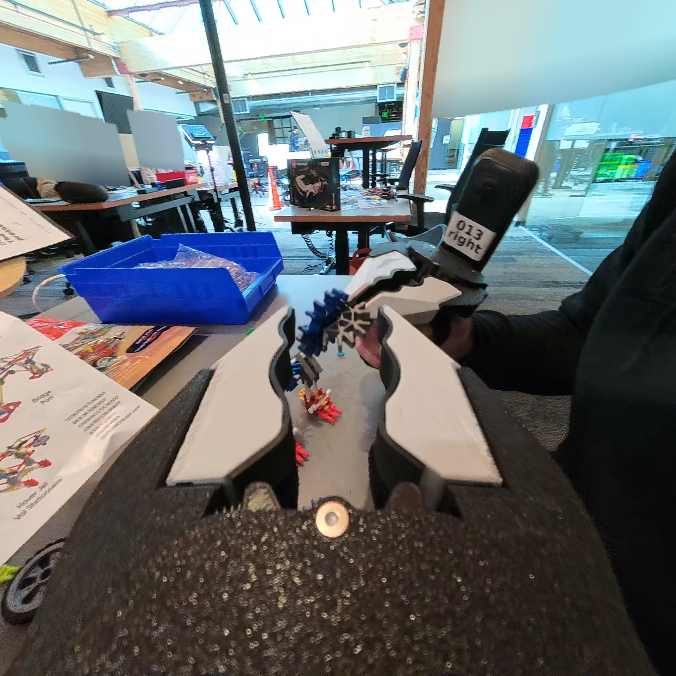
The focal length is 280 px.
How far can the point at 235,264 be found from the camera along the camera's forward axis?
1.832 ft

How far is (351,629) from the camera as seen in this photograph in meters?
0.040

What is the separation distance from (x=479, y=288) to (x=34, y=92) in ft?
26.266

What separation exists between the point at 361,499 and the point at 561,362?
26.1 centimetres

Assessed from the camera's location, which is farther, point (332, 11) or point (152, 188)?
point (332, 11)

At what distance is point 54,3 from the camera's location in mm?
4359

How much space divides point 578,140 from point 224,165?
4.201m

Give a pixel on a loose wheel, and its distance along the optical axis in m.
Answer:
(25, 585), 0.188 m

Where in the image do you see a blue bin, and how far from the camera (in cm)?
[120,289], 44.7 cm

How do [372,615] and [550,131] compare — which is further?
[550,131]

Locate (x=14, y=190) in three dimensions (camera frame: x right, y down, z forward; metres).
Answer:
(-2.445, -1.114, 2.144)

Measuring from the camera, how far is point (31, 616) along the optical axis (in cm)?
17.1

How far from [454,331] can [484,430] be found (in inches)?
8.06

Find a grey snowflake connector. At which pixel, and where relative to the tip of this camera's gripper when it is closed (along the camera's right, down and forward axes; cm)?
[348, 326], offset (0.6, 0.9, 0.2)

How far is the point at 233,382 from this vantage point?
8.7cm

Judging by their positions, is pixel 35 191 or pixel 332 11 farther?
pixel 332 11

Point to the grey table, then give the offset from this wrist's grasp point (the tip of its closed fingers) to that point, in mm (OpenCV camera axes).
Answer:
[332,471], offset (-5, 132, 96)

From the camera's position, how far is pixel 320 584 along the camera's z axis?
4.3 cm

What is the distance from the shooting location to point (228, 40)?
15.852 feet

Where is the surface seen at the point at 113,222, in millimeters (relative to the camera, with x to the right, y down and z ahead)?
(-1561, -805, 1973)

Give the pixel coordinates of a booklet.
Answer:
(120, 344)

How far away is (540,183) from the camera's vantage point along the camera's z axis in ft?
12.542
